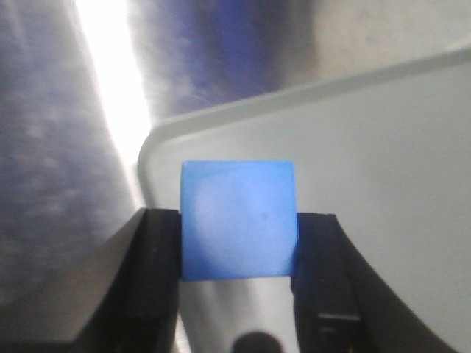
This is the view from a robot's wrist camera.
Operator: Any idea how wide the sky-blue block is? Roughly is fine.
Robot: 3 cm
